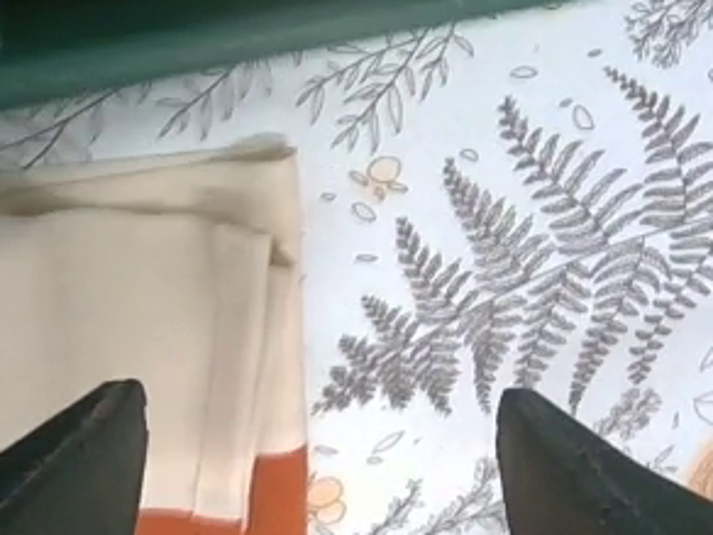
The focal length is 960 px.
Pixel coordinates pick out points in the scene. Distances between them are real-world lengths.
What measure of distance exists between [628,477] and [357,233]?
0.131 meters

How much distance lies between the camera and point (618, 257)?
263 millimetres

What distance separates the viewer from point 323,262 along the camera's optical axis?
0.745 feet

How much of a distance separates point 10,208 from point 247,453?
0.254ft

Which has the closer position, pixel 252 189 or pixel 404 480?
pixel 252 189

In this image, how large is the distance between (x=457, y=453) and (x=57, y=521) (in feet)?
0.589

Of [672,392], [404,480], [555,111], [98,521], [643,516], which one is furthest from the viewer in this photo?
[672,392]

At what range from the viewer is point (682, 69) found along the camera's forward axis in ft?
0.803

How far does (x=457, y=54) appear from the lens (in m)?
0.219

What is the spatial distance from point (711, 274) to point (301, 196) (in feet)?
0.432

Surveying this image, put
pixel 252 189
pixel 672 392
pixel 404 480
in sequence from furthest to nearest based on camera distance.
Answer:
pixel 672 392, pixel 404 480, pixel 252 189

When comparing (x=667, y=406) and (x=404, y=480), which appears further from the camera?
(x=667, y=406)

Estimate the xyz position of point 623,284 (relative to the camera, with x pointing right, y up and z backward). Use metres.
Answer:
(0.074, -0.005, -0.268)

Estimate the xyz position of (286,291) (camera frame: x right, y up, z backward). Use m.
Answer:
(-0.016, -0.006, -0.223)

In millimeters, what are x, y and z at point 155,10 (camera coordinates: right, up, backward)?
(-24, 30, -114)

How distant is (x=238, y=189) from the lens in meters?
0.210

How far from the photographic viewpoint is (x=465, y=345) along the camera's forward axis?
25.5cm

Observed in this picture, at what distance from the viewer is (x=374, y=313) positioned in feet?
0.784

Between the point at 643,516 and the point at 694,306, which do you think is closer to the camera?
the point at 643,516

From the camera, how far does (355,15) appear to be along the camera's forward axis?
115 mm

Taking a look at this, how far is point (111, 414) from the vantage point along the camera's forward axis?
127mm
